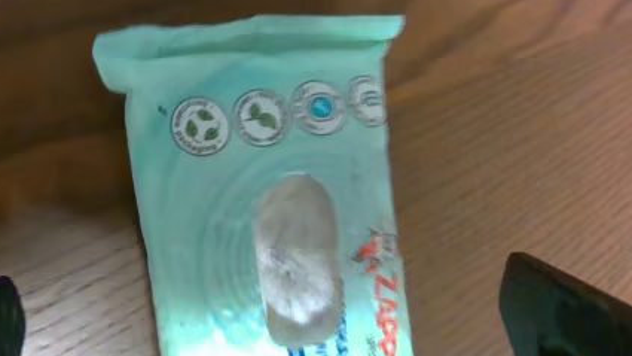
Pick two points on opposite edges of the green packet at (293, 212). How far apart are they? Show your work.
Actual span ≈ 6.7 cm
Edge pixels: (141, 223), (392, 206)
Span in the image = sqrt((392 - 141)^2 + (223 - 206)^2) = 252 px
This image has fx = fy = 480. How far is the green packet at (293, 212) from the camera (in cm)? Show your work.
Depth = focal length * actual span / span in the image = 480 * 6.7 / 252 = 12.8 cm
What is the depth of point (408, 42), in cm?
18.0
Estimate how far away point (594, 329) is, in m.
0.071
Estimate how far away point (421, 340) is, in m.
0.181
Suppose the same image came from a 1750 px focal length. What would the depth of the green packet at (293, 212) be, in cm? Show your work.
Depth = focal length * actual span / span in the image = 1750 * 6.7 / 252 = 46.5 cm
